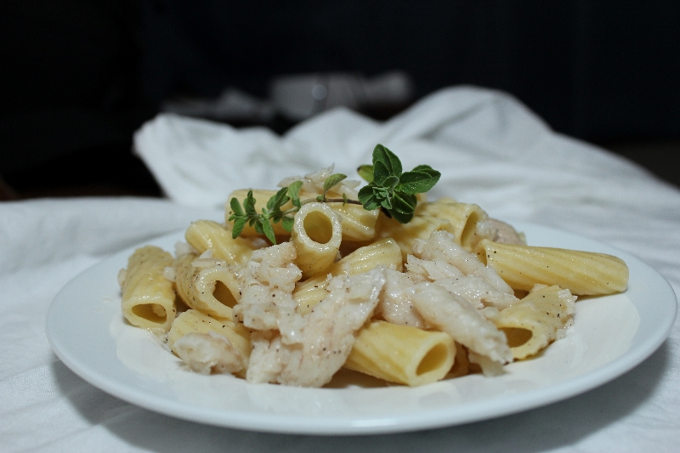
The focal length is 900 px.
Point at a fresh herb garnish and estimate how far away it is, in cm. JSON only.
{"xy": [370, 195], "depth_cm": 30.0}
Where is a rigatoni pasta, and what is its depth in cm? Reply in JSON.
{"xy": [359, 287], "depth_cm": 26.6}
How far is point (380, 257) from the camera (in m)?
0.30
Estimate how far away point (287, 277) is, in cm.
28.4
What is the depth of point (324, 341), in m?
0.26
